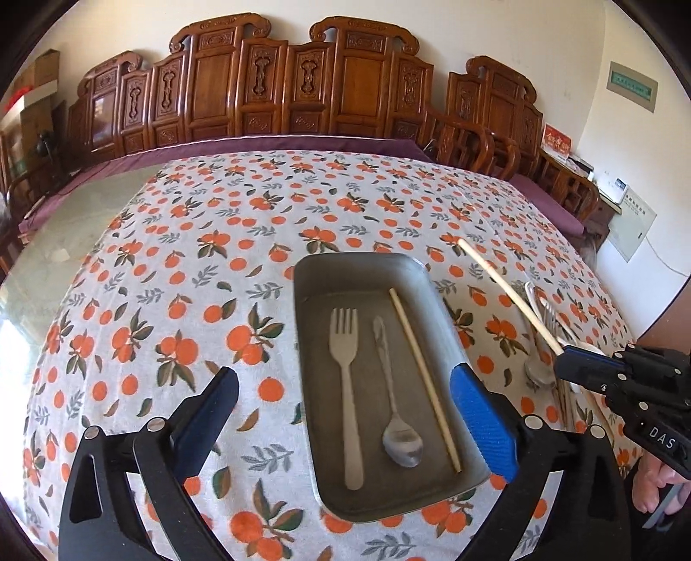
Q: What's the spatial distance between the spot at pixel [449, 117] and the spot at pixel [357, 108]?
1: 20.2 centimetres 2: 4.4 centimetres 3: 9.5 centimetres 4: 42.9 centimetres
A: 4: 42.9 centimetres
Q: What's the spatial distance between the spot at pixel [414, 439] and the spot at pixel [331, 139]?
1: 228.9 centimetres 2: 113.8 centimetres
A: 2: 113.8 centimetres
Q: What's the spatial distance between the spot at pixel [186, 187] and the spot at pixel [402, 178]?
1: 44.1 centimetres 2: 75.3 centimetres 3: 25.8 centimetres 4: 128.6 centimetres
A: 1: 44.1 centimetres
